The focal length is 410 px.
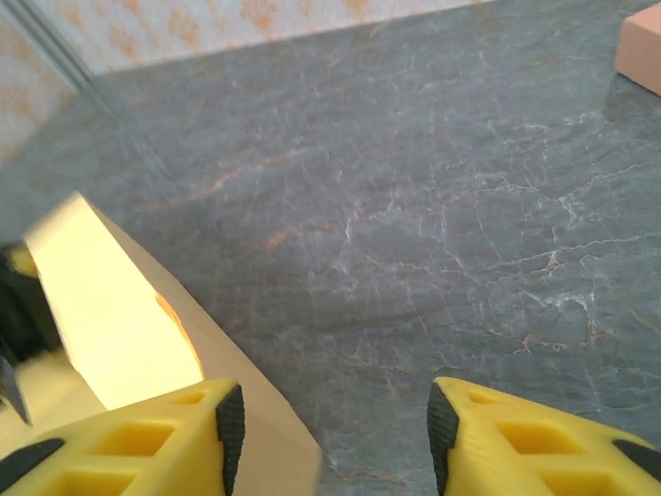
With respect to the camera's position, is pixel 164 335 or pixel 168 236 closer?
pixel 164 335

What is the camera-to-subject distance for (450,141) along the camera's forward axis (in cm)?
32.8

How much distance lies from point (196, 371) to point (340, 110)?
328 mm

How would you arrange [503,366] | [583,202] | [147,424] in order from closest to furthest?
[147,424] < [503,366] < [583,202]

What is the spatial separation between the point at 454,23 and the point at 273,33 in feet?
0.851

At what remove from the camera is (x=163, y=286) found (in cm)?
19.3

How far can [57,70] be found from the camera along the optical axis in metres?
0.726

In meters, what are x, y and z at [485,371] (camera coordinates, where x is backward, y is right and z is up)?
(-0.212, 0.080, -0.067)

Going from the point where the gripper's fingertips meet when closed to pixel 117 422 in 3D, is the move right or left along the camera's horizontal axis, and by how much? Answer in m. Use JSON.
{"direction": "left", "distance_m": 0.038}

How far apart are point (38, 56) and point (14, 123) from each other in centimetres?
13.1

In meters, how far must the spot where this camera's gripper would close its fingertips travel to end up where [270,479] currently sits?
0.093

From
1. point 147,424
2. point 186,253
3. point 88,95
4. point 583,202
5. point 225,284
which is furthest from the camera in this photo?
point 88,95

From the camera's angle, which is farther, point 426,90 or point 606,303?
point 426,90

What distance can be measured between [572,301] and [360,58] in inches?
13.94

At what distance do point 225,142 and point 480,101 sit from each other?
0.261m

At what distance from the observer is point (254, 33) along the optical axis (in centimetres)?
57.6

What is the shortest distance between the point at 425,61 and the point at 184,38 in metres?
0.412

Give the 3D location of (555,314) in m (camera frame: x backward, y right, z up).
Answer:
(-0.219, 0.120, -0.038)

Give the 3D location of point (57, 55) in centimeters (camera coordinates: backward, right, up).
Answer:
(-71.4, -49.6, 33.8)

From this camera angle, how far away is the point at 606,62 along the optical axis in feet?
1.070

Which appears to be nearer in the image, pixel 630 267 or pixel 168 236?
pixel 630 267

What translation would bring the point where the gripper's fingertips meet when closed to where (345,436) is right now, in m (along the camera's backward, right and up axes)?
(-0.122, 0.005, -0.067)

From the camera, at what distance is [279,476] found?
0.168 meters

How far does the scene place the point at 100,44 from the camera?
0.694 meters

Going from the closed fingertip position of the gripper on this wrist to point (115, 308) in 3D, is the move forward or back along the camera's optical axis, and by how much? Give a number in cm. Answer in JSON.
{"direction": "forward", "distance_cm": 7.1}

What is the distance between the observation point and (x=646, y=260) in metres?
0.221

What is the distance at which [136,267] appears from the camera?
0.183 m
